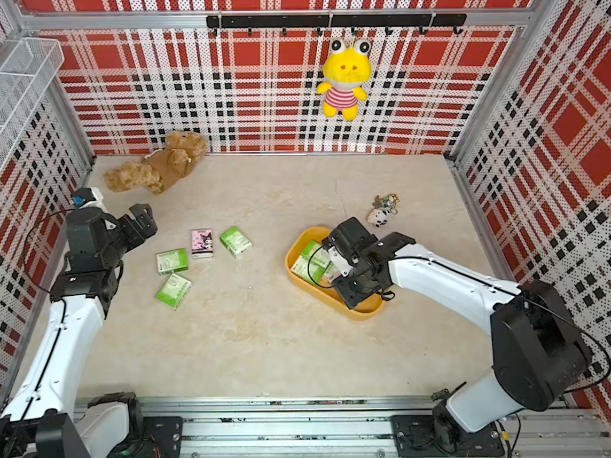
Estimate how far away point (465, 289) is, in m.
0.51
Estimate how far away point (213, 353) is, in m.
0.86
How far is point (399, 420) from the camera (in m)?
0.77
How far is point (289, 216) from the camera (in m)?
1.11
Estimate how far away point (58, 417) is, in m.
0.40
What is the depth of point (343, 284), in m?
0.81
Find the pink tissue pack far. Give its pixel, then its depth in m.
(202, 240), 1.013 m
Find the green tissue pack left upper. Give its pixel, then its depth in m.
(173, 260), 0.973 m
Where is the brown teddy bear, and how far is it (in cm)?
(182, 151), 106.9 cm
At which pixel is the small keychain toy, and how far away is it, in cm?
(377, 215), 106.9 cm
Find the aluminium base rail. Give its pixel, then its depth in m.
(250, 449), 0.744 m
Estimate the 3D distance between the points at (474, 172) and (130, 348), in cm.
109.0
